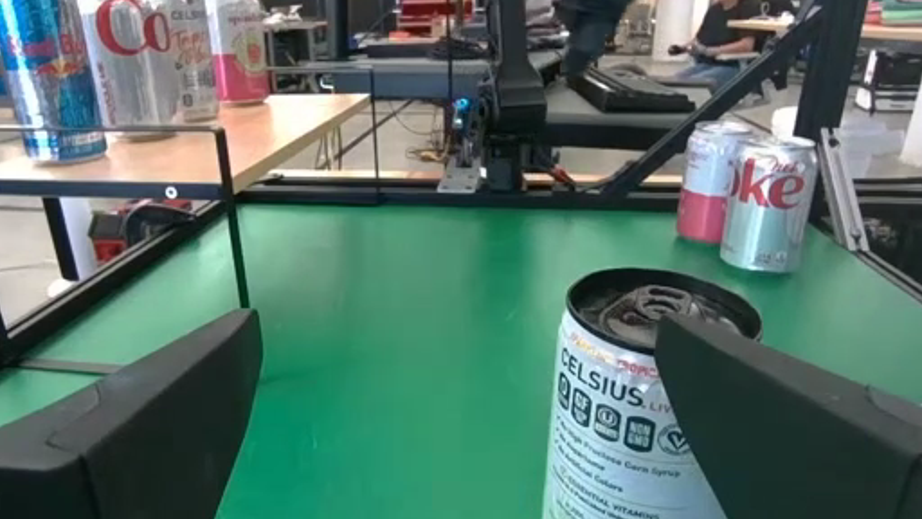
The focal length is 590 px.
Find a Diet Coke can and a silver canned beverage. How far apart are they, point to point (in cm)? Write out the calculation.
Diet Coke can: pixel (777, 166), depth: about 51.2 cm
Silver canned beverage: pixel (121, 9), depth: about 43.5 cm
Gap across the image: about 55.3 cm
Depth gap = 51.2 - 43.5 = 7.7 cm
Distance = sqrt(gap across the image^2 + depth gap^2) = sqrt(55.3^2 + 7.7^2) = 55.8 cm
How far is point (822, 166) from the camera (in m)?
0.612
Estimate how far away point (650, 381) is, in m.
0.153
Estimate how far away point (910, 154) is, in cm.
284.4
